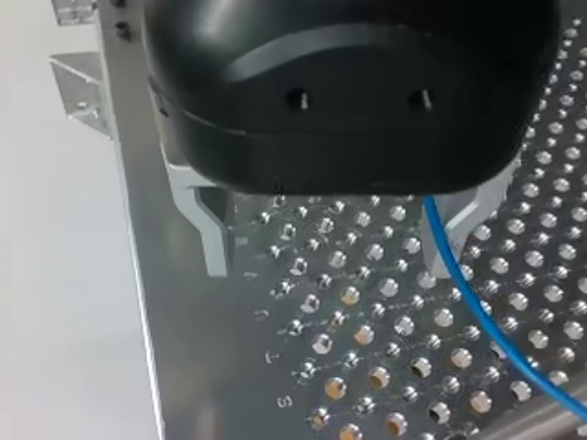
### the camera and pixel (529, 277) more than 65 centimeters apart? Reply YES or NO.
NO

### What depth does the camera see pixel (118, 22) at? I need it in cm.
34.1 centimeters

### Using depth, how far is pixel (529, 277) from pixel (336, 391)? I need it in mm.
119 millimeters

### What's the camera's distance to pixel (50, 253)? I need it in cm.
32.1 centimeters

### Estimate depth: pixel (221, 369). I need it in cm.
23.6 centimeters

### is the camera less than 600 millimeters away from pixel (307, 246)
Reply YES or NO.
YES

